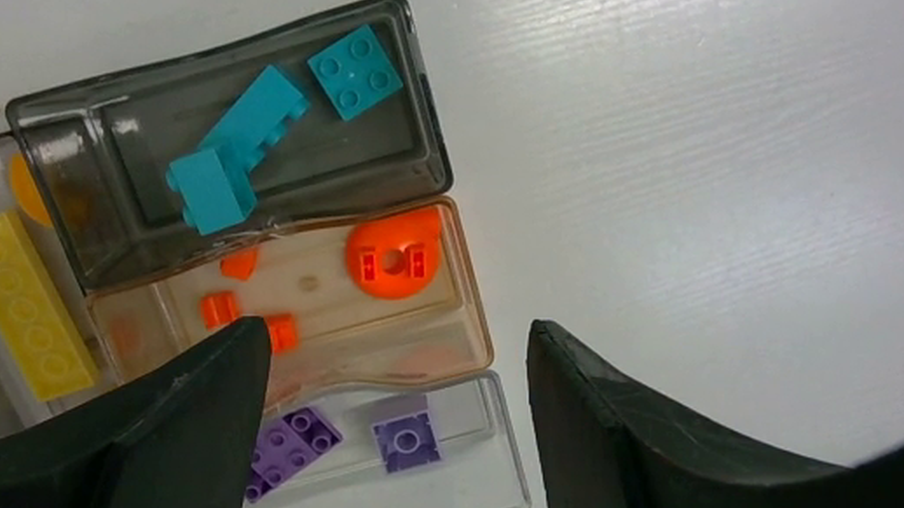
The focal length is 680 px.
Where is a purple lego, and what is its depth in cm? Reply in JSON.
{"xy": [407, 444], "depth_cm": 36.1}
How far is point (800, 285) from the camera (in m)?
0.367
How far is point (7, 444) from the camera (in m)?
0.080
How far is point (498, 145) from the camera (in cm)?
33.7
